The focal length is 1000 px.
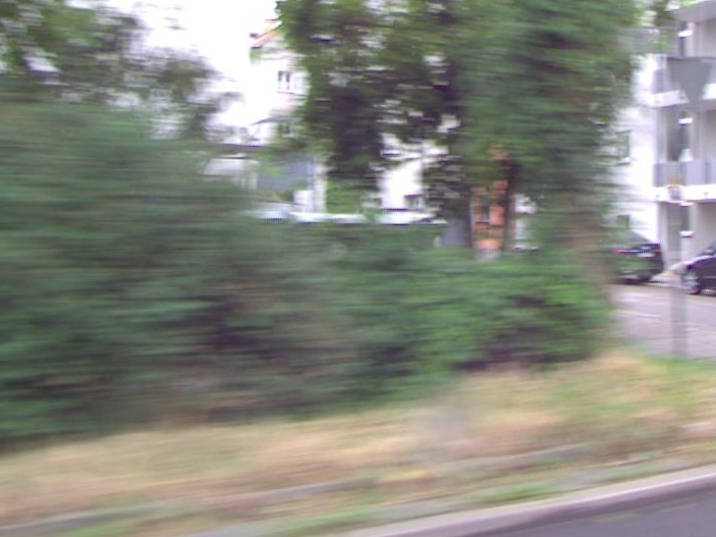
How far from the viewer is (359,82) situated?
45.3ft

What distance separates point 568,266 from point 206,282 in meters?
2.64

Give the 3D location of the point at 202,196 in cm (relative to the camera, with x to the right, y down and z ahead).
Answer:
(-84, -38, 558)

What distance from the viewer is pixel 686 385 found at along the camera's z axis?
244 inches

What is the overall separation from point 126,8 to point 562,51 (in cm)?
597

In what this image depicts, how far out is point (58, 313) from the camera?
5149 millimetres

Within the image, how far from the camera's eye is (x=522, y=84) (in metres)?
7.11

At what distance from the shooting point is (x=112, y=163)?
532cm

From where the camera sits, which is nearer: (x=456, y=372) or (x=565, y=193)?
(x=456, y=372)

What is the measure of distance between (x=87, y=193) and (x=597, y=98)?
3847mm

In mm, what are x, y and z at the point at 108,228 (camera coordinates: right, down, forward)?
(-1247, -197, 5239)

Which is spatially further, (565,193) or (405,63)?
(405,63)

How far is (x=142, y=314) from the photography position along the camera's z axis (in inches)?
208

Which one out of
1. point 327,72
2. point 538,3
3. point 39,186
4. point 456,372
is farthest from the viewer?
point 327,72

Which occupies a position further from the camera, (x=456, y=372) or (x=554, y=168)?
(x=554, y=168)

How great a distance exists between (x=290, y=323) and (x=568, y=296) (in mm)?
2127

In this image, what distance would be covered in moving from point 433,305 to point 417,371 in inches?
17.5

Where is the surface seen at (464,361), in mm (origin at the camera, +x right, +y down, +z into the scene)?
(728, 590, 6695)

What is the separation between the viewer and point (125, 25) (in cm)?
1117

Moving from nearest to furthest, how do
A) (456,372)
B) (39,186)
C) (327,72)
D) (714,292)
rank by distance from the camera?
(39,186), (456,372), (327,72), (714,292)

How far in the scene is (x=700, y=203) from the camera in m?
29.5

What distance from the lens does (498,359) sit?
6.74 m

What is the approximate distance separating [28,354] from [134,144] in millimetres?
1152
